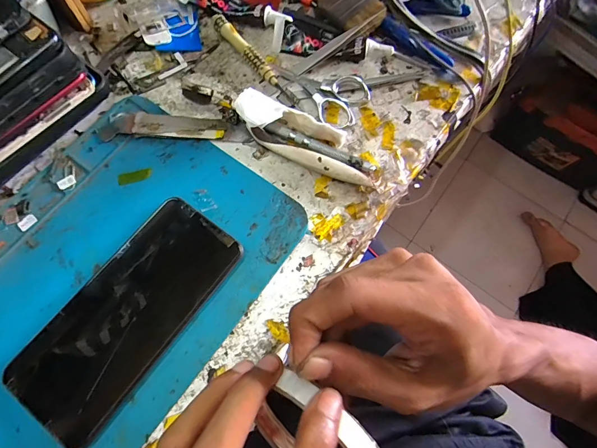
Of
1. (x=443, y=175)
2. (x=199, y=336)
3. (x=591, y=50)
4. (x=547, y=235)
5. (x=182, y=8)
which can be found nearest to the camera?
(x=199, y=336)

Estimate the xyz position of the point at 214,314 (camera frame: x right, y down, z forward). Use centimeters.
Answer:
(-5.9, 6.4, 23.9)

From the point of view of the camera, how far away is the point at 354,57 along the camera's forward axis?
0.316m

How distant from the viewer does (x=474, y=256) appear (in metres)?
1.201

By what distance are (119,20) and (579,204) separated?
144.0 centimetres

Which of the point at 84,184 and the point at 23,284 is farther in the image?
the point at 84,184

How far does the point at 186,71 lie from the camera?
12.09 inches

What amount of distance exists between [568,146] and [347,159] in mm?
1178

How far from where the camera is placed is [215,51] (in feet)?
1.041

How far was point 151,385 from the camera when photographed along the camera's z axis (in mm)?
224

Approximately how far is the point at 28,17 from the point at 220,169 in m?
0.157

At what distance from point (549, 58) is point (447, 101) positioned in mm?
939

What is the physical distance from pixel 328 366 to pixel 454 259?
4.020 ft

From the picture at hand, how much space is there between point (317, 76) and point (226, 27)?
0.095 metres

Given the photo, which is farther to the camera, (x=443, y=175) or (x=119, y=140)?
(x=443, y=175)

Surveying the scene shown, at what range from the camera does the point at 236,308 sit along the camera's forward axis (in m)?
0.242

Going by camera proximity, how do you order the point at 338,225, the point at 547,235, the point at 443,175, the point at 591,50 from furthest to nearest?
1. the point at 443,175
2. the point at 547,235
3. the point at 591,50
4. the point at 338,225

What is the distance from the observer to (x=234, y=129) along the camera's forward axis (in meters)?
0.289

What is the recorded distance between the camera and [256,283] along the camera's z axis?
0.248 m

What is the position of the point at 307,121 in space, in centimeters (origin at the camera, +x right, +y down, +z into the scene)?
(0.7, -8.4, 27.7)

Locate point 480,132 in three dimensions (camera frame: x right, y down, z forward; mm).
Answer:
(709, -355, 1319)

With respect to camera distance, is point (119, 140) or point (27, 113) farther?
point (119, 140)

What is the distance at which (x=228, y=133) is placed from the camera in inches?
11.31
